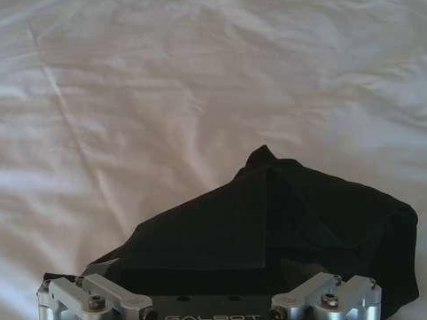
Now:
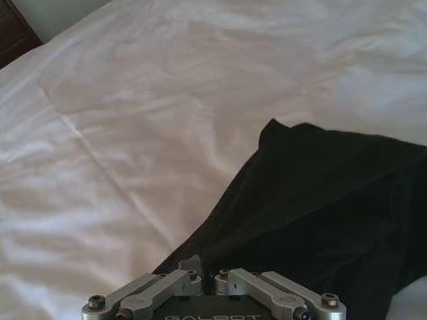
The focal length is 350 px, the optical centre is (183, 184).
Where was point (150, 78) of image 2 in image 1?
[147, 53]
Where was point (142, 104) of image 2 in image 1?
[132, 78]
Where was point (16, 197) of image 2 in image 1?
out of view
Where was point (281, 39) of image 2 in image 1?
[288, 52]
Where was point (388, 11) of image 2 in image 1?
[397, 56]
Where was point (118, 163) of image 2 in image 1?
[91, 134]
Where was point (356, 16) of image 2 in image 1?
[366, 52]
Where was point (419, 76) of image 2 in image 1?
[410, 130]
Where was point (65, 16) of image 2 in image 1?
out of view
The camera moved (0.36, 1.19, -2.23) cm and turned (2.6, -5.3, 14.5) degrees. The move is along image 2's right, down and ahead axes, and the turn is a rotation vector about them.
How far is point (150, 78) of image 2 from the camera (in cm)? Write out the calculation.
In image 1: (147, 53)
Lens distortion: small
With the camera's turn undone = (147, 53) rotated by (-2.6, 5.3, -14.5) degrees = (151, 81)
Shift in y = 81 − 78 = 3 px, too small to triangulate
Depth ≈ 71.7 cm
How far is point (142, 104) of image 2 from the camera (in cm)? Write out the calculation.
In image 1: (132, 78)
Lens distortion: small
With the camera's turn undone = (132, 78) rotated by (-2.6, 5.3, -14.5) degrees = (143, 108)
Shift in y = 108 − 104 = 4 px, too small to triangulate
Depth ≈ 65.3 cm
